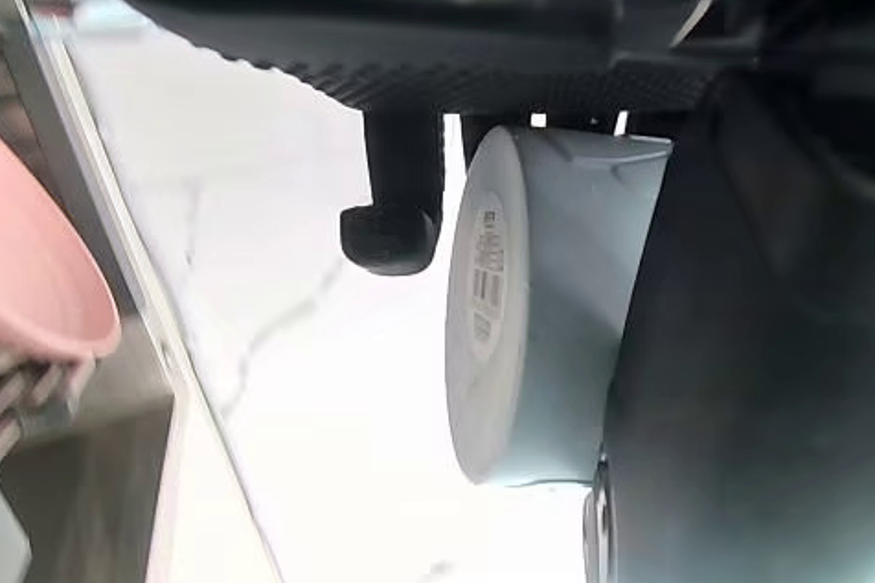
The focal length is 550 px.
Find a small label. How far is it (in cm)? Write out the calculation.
Pixel: (486, 273)
Edge pixels: (488, 194), (488, 355)
Apparent span = 355 - 194 = 161 px
Actual span ≈ 2.9 cm
Depth = focal length * actual span / apparent span = 550 * 2.9 / 161 = 9.9 cm
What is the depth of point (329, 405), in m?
0.649
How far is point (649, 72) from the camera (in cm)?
7.6
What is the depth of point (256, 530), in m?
0.631
